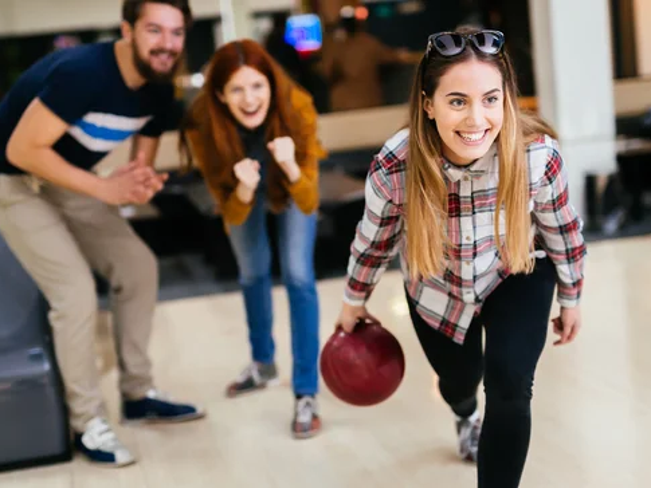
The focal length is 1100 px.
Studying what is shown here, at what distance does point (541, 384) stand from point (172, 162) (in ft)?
17.3

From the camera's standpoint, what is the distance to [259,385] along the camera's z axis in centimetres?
463

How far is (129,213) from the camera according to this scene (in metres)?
7.98

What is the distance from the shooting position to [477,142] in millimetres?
2561

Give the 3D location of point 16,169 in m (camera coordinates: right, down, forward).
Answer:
(-1.09, -0.26, 3.90)

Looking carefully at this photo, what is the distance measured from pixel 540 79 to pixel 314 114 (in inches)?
163

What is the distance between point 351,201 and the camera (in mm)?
7009

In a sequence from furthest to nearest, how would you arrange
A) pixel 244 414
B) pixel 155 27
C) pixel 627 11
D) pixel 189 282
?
pixel 627 11
pixel 189 282
pixel 244 414
pixel 155 27

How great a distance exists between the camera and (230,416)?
14.2 feet

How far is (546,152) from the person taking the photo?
2.68m

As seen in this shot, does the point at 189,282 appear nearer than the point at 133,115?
No

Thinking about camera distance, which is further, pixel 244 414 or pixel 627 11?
pixel 627 11

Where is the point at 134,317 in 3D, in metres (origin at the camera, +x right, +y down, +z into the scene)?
(-0.73, 0.28, 4.20)

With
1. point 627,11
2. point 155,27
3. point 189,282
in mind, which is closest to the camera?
point 155,27

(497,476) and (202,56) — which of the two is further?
(202,56)

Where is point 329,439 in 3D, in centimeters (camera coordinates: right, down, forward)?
(1, 69, 392)

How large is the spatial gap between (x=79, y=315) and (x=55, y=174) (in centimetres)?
52

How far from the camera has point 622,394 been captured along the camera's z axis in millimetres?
4056

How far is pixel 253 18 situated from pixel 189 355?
7.47 metres

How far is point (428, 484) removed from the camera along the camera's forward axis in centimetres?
337

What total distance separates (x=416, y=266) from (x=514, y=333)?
286 mm

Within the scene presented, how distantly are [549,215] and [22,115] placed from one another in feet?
6.34

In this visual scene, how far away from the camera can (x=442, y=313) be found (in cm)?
285
